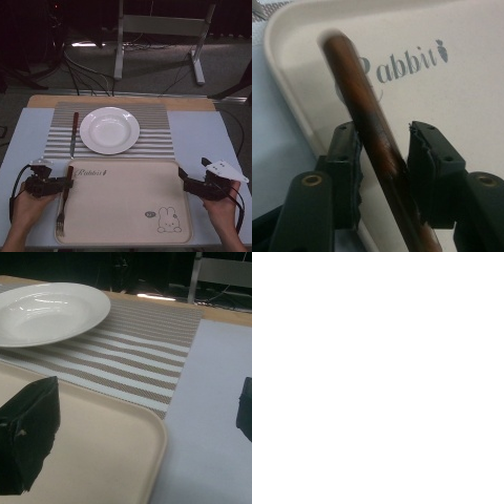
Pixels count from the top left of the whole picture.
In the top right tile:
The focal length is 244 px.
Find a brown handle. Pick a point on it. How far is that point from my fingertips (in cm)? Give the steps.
Where the fingertips would meet: pixel (382, 150), depth ≈ 11.4 cm
Brown handle: pixel (371, 134), depth ≈ 9.2 cm
Ahead = object depth - fingertip depth = 9.2 - 11.4 = -2.2 cm
Right of the fingertips ≈ -0.6 cm
Down from the fingertips ≈ -0.7 cm
Distance = √(ahead² + right² + down²) = √((-2.2)² + (-0.6)² + (-0.7)²) = 2.4 cm
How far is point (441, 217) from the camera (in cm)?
7.8
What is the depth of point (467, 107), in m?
0.169
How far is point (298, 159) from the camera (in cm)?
11.5
